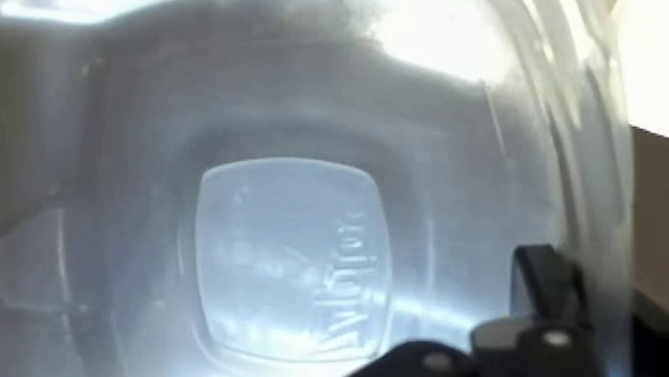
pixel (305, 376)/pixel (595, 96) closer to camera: Pixel (595, 96)
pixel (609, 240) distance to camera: 15.4 centimeters
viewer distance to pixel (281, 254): 22.2 centimeters
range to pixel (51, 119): 21.5 centimeters
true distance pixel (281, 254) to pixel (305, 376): 3.2 centimeters
